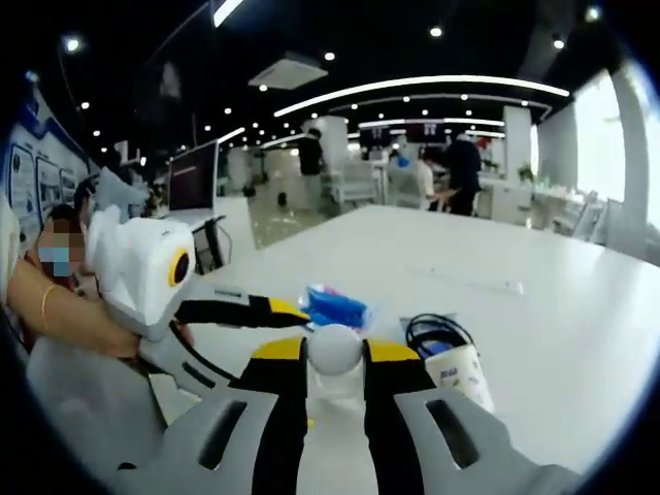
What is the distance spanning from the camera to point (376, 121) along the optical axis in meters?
4.89

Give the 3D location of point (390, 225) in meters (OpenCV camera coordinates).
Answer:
(0.219, -0.069, 0.841)

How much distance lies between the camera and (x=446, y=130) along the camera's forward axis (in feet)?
8.45

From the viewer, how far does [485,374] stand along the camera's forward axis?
0.20 metres

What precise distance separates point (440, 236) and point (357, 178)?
2.40 meters

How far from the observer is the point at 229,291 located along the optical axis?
18.2 cm

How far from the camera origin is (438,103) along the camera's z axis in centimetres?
422.6

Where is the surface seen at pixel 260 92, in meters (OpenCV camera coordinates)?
(-1.471, -2.992, 3.412)

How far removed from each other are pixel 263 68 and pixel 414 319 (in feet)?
11.04

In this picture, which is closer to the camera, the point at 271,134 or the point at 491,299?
the point at 491,299

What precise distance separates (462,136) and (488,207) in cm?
107.6

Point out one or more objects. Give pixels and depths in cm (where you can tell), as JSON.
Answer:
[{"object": "coiled black cable", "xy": [438, 330]}, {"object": "blue packet", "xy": [336, 306], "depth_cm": 34.8}]

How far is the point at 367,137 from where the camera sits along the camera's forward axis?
3.37 metres

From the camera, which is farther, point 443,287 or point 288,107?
point 288,107

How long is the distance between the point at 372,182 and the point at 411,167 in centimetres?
82.1

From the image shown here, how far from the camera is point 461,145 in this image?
2026mm

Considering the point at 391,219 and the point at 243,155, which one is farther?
the point at 243,155

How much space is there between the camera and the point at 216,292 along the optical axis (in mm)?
170
